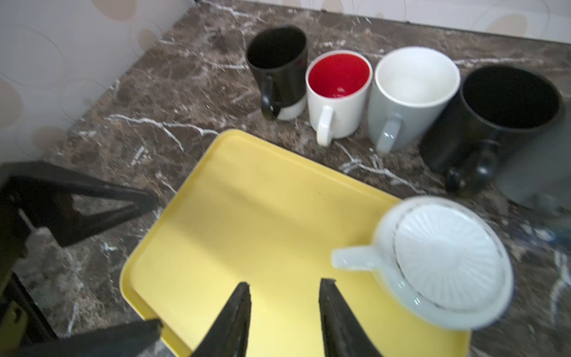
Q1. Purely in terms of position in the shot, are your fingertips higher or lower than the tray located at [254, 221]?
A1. The fingertips are lower in the shot.

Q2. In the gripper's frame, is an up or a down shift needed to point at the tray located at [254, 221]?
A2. In gripper coordinates, the vertical direction toward the tray located at [254, 221] is down.

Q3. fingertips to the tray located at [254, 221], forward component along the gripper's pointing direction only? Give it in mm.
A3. About 163 millimetres along the axis.

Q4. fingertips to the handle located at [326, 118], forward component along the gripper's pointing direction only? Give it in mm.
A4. About 195 millimetres along the axis.

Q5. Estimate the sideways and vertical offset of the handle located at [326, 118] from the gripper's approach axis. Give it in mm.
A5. Move the gripper 55 millimetres to the right and 35 millimetres up.

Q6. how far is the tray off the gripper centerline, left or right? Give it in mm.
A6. 40 millimetres to the left, more or less.

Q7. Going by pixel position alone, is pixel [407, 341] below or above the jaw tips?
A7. In the photo, pixel [407, 341] is below the jaw tips.

